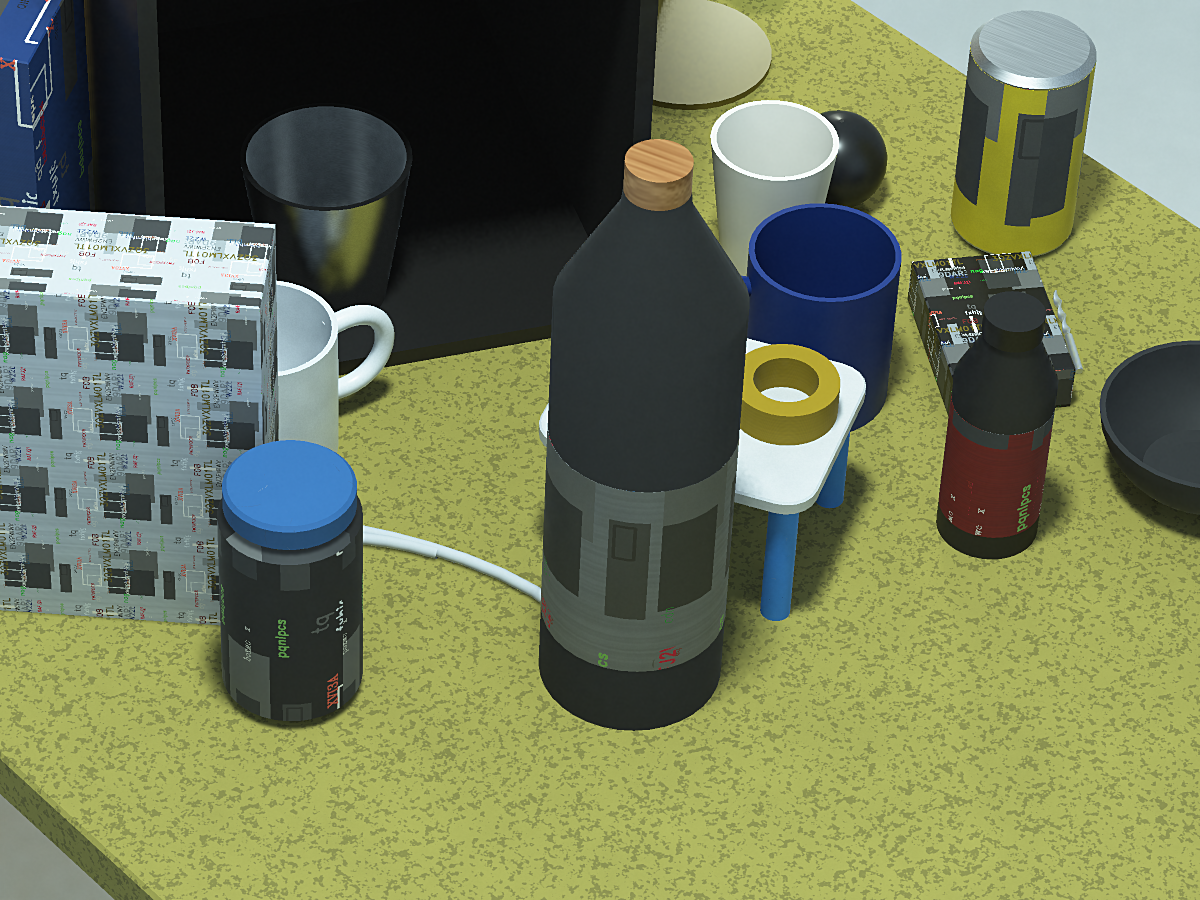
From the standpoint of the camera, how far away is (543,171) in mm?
2364

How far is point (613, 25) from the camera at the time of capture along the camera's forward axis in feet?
7.220

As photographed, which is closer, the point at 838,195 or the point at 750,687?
the point at 750,687

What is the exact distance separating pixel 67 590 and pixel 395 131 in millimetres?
309

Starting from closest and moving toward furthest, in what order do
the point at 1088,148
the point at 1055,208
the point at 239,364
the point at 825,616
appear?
the point at 239,364 → the point at 825,616 → the point at 1055,208 → the point at 1088,148

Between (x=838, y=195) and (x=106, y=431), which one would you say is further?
(x=838, y=195)

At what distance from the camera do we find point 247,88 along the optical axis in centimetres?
240.8

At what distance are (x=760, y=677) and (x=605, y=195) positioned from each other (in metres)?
0.307

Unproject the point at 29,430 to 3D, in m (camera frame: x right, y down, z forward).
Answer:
(-0.266, -0.009, 2.033)

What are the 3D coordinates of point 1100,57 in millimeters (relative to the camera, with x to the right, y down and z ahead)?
(418, -327, 3644)

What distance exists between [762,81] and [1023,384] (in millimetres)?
404

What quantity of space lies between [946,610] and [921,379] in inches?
6.70

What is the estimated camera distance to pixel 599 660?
2044mm

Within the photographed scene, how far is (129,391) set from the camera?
79.25 inches

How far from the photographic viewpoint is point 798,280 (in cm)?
225.3

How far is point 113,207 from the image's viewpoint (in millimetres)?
2240

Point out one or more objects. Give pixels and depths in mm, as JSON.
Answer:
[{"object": "can", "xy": [1022, 133], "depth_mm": 2277}, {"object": "bottle", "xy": [642, 455], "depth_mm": 1952}]

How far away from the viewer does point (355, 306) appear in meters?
2.187
